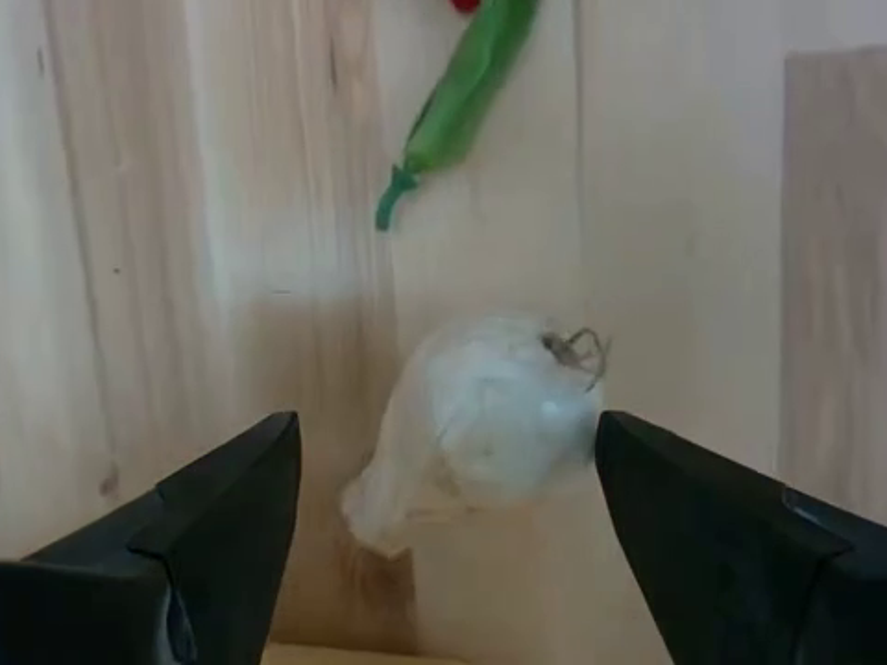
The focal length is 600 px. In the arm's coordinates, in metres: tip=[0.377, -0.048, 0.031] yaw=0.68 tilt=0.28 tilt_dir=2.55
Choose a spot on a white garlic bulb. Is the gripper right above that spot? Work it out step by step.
White garlic bulb: pixel (481, 429)
Where the gripper would land: (449, 443)
Gap right in the picture: about 0.006 m
Gap up in the picture: about 0.003 m
Picture right, in the arm's axes = (cos(yaw), sin(yaw)) = (cos(0.68), sin(0.68)) = (0.778, 0.629)
Picture up, in the arm's axes = (-sin(yaw), cos(yaw)) = (-0.629, 0.778)
Move = gap right * picture right + gap up * picture up = 0.006 * (0.778, 0.629) + 0.003 * (-0.629, 0.778) = (0.003, 0.006) m
Goal = tip + move = (0.377, -0.048) + (0.003, 0.006) = (0.380, -0.042) m
Distance to move = sqrt(0.003^2 + 0.006^2) = 0.007 m
Lined up (within 0.02 m)? 0.007 < 0.02, so yes
